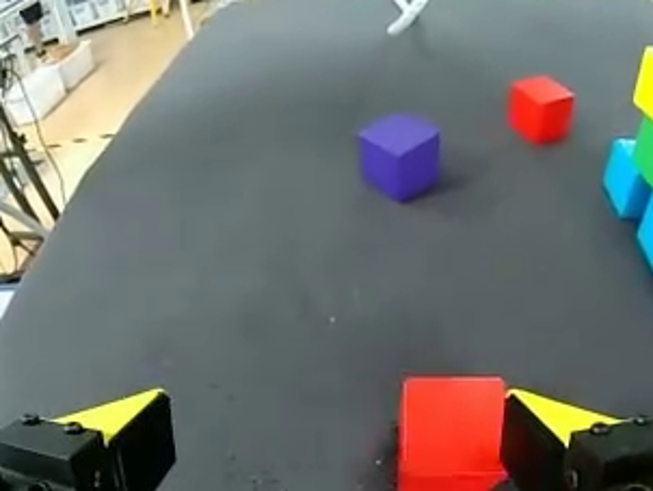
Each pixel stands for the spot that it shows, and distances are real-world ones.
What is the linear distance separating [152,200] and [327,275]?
12.8cm

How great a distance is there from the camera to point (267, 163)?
0.270m

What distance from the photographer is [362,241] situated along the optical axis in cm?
21.3

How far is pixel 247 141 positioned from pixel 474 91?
164 millimetres

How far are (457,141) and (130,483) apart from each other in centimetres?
24.4

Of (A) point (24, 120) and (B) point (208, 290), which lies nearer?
(B) point (208, 290)

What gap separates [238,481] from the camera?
13.9 cm

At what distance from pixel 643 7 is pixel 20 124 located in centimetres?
308.5

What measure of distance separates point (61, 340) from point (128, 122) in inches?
8.37

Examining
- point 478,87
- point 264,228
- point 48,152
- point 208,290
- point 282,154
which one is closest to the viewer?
point 208,290

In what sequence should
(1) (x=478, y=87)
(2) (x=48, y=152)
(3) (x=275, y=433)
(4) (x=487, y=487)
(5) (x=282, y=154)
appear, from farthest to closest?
1. (2) (x=48, y=152)
2. (1) (x=478, y=87)
3. (5) (x=282, y=154)
4. (3) (x=275, y=433)
5. (4) (x=487, y=487)

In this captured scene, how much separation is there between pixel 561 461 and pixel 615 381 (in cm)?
9.8

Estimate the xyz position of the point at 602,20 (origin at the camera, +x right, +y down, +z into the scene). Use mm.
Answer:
(318, -264, 416)

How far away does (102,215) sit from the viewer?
25.8 cm

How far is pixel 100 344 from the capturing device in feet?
0.618

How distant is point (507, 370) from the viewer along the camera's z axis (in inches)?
6.07

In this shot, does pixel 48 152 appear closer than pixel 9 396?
No

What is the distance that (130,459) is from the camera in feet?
0.283

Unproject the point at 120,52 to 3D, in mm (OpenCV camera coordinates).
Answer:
(-1582, -1441, 2996)

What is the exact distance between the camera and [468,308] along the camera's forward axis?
17.8 centimetres

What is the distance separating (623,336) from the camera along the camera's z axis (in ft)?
0.503

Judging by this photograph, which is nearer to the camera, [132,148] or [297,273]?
[297,273]

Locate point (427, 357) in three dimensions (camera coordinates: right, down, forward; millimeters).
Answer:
(37, 42, 164)
